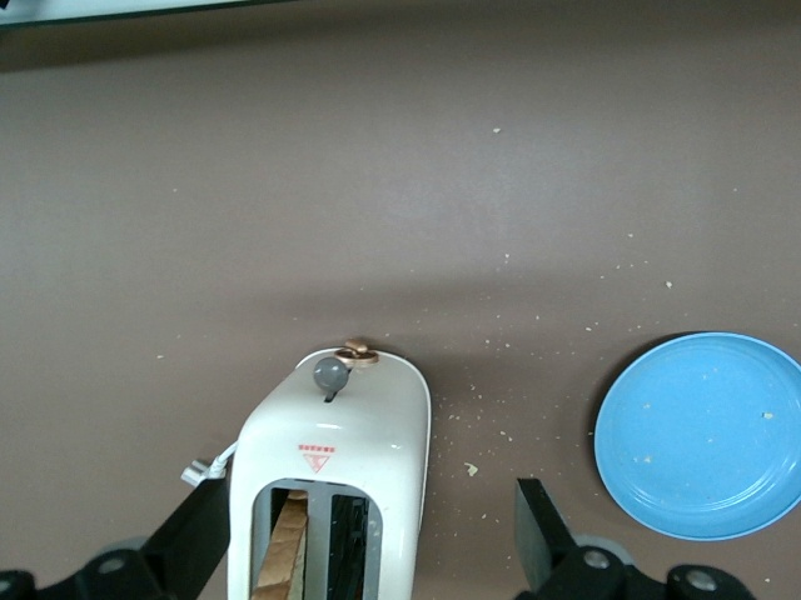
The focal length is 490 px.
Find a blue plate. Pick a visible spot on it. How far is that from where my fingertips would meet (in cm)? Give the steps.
Where the fingertips would meet: pixel (374, 488), depth ≈ 16.4 cm
Blue plate: pixel (698, 425), depth ≈ 45.0 cm
Forward = object depth - fingertip depth = 45.0 - 16.4 = 28.6 cm
Right of the fingertips ≈ 28.6 cm
Down from the fingertips ≈ 5.0 cm
Distance = √(forward² + right² + down²) = √(28.6² + 28.6² + 5.0²) = 40.8 cm
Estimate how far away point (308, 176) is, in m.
0.450
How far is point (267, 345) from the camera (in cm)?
47.6
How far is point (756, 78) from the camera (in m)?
0.409
